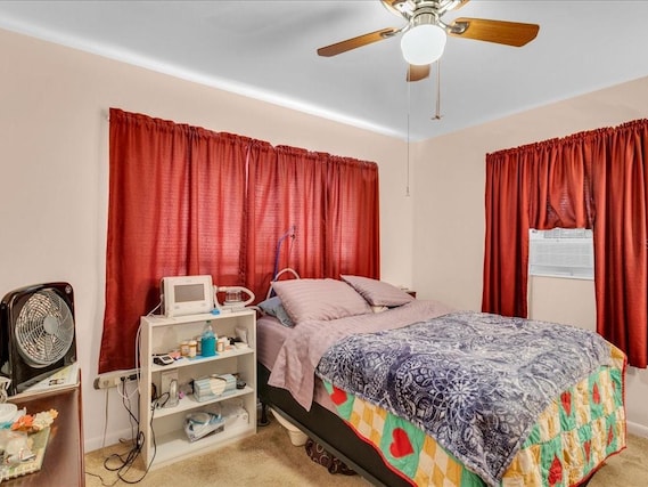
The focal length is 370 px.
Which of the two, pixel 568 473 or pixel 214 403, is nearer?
pixel 568 473

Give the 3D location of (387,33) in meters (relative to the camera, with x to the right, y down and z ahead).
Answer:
(0.28, -0.93, 1.62)

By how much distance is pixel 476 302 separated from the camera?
11.5ft

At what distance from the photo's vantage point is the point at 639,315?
2.39m

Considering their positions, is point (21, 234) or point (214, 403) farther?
point (214, 403)

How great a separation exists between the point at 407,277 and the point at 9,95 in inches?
140

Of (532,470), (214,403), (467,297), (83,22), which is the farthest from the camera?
(467,297)

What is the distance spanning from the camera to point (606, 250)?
260cm

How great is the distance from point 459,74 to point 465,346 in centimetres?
184

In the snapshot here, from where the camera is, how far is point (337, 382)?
1.92m

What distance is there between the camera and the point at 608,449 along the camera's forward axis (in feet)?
6.15

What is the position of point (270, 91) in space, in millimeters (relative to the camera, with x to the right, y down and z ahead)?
(-419, -1196, 2908)

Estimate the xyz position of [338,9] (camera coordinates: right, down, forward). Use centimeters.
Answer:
(8, -118, 185)

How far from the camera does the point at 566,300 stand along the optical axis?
288cm

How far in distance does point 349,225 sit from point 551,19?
214 cm

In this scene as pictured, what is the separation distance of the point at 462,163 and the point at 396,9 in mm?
2342

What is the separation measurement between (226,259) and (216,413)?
3.51ft

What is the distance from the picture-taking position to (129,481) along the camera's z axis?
6.67 ft

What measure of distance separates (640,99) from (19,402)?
3.80 metres

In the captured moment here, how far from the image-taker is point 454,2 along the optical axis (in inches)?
63.2

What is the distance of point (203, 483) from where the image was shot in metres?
2.03

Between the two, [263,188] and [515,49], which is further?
[263,188]

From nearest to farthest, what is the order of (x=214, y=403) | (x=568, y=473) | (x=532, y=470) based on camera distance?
(x=532, y=470)
(x=568, y=473)
(x=214, y=403)
